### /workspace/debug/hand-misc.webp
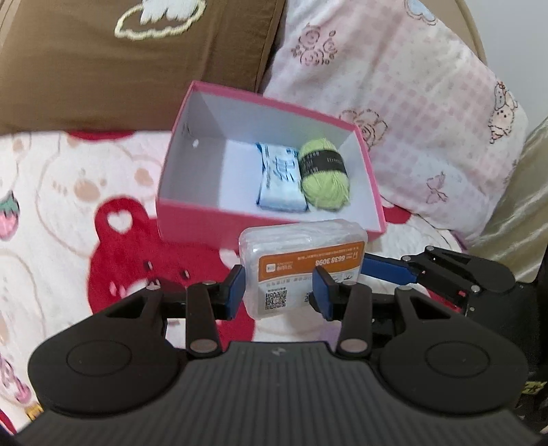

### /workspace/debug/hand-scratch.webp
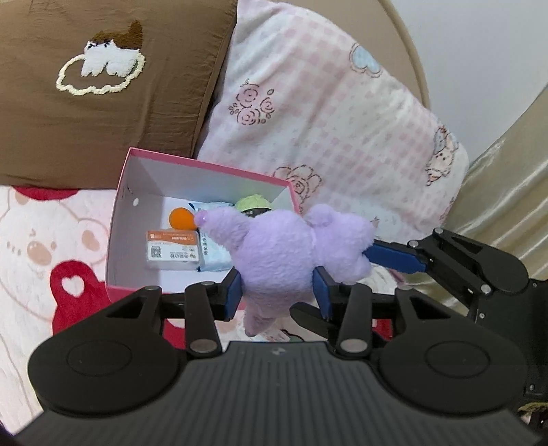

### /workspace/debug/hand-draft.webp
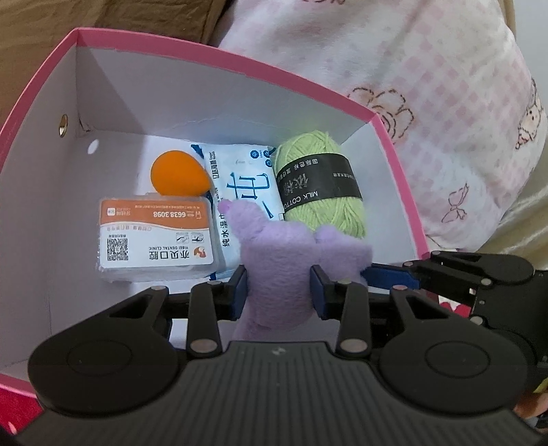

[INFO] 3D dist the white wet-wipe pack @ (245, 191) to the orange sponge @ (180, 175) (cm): 5.8
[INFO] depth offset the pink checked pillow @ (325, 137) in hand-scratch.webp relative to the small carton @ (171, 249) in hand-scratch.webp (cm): 7.5
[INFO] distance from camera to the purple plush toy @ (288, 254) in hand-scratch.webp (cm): 13.7
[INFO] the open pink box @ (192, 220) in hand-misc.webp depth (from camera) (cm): 26.1
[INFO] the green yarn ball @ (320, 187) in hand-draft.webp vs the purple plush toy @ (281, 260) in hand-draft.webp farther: green yarn ball
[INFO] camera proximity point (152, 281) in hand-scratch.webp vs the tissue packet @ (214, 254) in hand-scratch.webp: point (152, 281) in hand-scratch.webp
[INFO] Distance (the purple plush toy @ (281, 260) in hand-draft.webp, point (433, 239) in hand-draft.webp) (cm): 37.0
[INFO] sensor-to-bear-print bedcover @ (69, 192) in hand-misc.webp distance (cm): 28.9
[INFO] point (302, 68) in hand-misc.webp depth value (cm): 36.1
